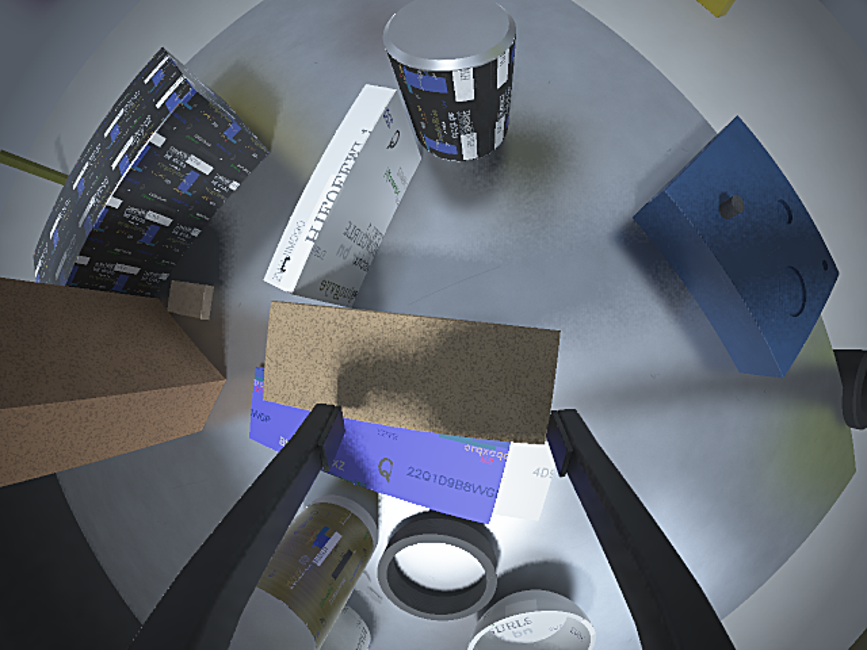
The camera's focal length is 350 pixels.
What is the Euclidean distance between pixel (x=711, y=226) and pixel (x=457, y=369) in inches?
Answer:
7.4 in
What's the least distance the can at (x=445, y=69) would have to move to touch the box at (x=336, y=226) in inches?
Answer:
0.3 in
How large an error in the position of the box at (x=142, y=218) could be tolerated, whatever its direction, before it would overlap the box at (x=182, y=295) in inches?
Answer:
0.7 in
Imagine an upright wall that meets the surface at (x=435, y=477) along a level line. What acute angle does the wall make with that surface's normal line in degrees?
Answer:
8°
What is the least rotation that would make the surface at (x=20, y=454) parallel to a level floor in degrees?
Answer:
90°
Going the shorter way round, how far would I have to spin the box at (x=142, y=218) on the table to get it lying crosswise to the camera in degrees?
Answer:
42°
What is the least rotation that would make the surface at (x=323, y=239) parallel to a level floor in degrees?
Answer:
89°
